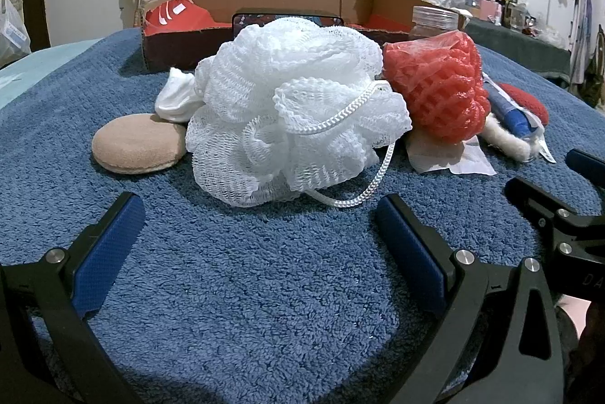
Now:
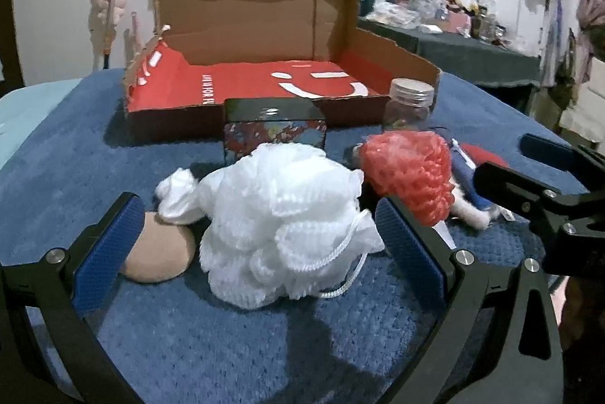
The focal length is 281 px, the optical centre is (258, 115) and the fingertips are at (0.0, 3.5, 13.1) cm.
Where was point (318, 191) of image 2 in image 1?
[325, 44]
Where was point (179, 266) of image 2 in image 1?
[165, 157]
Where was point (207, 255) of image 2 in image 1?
[194, 130]
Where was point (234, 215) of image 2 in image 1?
[229, 77]
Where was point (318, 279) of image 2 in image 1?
[327, 161]
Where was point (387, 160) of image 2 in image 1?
[410, 54]
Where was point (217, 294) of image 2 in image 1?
[200, 184]
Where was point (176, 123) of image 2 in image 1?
[191, 48]
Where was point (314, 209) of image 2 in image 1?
[322, 62]
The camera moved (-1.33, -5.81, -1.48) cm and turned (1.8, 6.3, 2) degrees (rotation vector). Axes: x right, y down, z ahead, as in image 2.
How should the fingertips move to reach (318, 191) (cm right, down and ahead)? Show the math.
Same point in image 1: (325, 44)
Lens distortion: small
With the camera's turn undone = (325, 44) rotated by (-1.8, -6.3, -2) degrees = (290, 53)
Shift in y = 53 - 191 = -138 px
Pixels from centre = 53 - 115 = -62 px
Depth = (focal length × move down - pixels from centre × move ahead) / shift = (281 × (-5.81) - (-62) × (-1.48)) / (-138) = (-1632.61 - 91.76) / (-138) = -1724.37 / (-138) = 12.5 cm
Right of the camera ≈ 2.8 cm
Down from the camera ≈ 3.5 cm
Offset = (right, down, depth) - fingertips = (2.8, 3.5, 12.5) - (0.0, 3.5, 13.1) = (2.8, 0.0, -0.6) cm
Would closing now pinch that exact spot? maybe
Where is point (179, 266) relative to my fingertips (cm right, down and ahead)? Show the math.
Same point in image 1: (165, 157)
Lens distortion: too large to triangulate
Depth ≈ 13.7 cm
Right of the camera ≈ -4.4 cm
Down from the camera ≈ 8.5 cm
Offset = (right, down, depth) - fingertips = (-4.4, 8.5, 13.7) - (0.0, 3.5, 13.1) = (-4.4, 5.0, 0.6) cm
Would closing now pinch that exact spot? no
